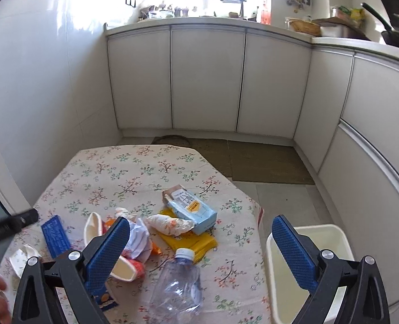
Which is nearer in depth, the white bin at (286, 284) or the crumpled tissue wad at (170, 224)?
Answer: crumpled tissue wad
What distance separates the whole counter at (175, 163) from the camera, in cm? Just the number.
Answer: 50.3
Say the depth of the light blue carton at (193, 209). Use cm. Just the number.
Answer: 33.7
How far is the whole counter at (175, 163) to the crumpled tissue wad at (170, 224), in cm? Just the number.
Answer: 23.3
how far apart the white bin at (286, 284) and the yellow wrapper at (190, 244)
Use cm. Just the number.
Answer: 36.9
